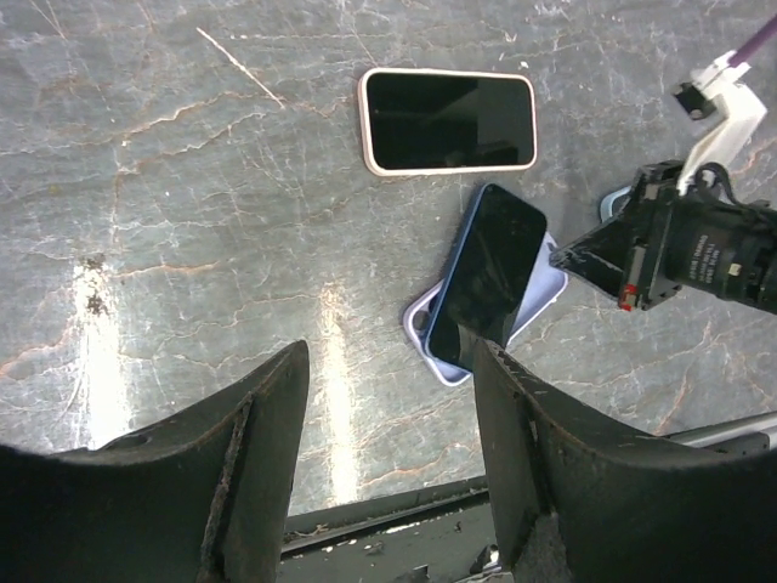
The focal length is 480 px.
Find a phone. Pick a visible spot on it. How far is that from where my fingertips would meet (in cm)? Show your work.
Where the fingertips would meet: pixel (390, 353), depth ≈ 14.9 cm
Phone: pixel (430, 120), depth ≈ 35.8 cm
Forward = object depth - fingertip depth = 35.8 - 14.9 = 20.9 cm
Right of the fingertips ≈ 2.8 cm
Down from the fingertips ≈ -14.9 cm
Distance = √(forward² + right² + down²) = √(20.9² + 2.8² + (-14.9)²) = 25.8 cm
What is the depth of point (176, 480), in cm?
6.1
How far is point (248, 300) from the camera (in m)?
0.323
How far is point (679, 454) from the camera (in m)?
0.066
